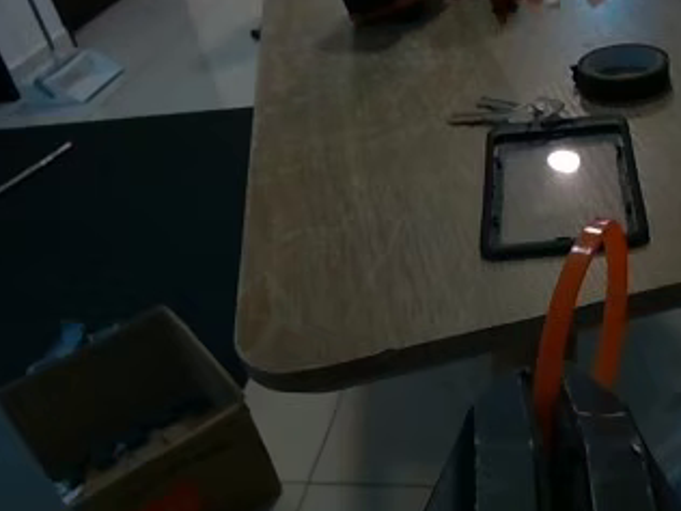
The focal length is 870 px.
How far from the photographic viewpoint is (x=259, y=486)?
1239 millimetres

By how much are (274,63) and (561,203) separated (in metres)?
0.274

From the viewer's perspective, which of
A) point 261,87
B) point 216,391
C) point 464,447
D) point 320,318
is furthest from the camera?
point 216,391

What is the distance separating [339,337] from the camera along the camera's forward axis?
1.102 ft

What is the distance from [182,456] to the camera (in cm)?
115.1

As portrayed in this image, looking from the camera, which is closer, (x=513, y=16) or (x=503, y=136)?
(x=503, y=136)

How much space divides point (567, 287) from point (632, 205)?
10.21 inches

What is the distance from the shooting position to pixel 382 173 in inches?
17.04

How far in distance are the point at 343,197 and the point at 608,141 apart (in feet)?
0.426

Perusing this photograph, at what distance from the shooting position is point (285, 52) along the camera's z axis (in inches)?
23.67

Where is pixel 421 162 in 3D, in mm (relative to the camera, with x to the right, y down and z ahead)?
(40, -45, 434)

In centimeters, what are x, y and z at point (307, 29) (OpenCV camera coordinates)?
(-2.2, -15.8, 63.0)

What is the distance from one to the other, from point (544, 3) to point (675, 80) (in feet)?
0.520

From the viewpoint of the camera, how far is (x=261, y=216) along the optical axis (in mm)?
423

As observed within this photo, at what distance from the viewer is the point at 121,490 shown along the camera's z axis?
111.8 cm

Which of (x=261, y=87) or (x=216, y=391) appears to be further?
(x=216, y=391)

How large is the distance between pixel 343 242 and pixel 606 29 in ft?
0.812

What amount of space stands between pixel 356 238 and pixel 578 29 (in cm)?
24.0

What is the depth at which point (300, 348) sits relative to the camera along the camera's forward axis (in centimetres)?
33.7

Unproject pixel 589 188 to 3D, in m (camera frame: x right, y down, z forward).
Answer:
(0.110, -0.030, 0.381)

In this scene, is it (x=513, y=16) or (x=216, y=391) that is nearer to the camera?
(x=513, y=16)

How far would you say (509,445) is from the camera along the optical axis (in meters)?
0.084

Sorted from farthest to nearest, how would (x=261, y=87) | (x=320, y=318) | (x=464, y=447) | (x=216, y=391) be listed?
(x=216, y=391) > (x=261, y=87) > (x=320, y=318) > (x=464, y=447)
